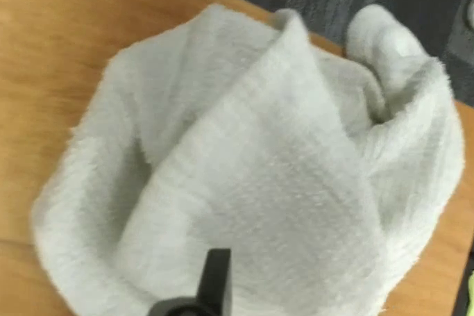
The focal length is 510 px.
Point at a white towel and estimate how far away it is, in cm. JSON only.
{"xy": [268, 148], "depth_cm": 20.7}
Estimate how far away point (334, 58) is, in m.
0.26
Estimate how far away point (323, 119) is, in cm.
20.7
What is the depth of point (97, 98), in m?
0.22
